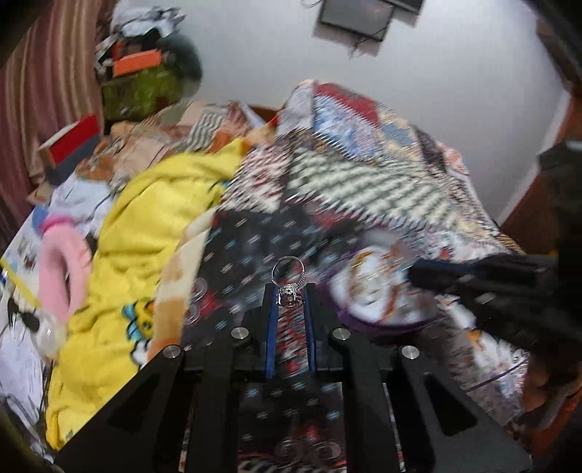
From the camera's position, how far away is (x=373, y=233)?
0.635 ft

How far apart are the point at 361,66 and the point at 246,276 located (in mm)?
1462

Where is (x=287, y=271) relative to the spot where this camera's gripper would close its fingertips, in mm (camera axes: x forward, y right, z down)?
(63, -4, -3)

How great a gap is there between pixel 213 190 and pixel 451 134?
1738mm

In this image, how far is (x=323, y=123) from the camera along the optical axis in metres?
0.483

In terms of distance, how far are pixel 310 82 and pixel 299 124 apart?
33.4 centimetres

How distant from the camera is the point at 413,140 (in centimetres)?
63.1

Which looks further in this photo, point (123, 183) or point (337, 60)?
point (337, 60)

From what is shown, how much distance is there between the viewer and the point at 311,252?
0.201 meters

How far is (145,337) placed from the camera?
0.597ft

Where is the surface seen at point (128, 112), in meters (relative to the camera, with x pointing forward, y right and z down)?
(0.936, -0.997, -0.742)

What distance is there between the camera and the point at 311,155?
29.9 centimetres

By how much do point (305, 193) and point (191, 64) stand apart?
4.762 feet

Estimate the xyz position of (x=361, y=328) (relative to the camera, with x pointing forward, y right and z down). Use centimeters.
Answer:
(13.8, 4.7, 6.4)

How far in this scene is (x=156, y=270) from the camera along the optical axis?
22.4 centimetres

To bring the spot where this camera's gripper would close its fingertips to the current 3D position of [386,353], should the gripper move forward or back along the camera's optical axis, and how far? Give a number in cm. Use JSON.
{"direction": "back", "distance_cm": 6.1}

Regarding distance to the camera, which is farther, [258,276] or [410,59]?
[410,59]

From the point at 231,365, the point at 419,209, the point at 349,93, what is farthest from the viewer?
the point at 349,93

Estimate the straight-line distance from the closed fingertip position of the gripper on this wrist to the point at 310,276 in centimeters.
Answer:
6.2

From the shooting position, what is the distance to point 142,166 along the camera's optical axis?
18.37 inches

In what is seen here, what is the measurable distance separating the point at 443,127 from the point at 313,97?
1292 millimetres

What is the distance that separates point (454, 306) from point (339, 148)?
0.410 m

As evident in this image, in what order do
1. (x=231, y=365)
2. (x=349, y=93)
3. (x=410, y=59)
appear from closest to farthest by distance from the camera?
(x=231, y=365), (x=349, y=93), (x=410, y=59)

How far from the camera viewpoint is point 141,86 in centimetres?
82.4

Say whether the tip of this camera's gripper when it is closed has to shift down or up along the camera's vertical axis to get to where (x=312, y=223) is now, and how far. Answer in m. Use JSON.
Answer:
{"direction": "up", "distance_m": 0.046}

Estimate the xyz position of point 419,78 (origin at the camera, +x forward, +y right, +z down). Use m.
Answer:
(1.007, 0.828, -1.017)

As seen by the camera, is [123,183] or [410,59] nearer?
[123,183]
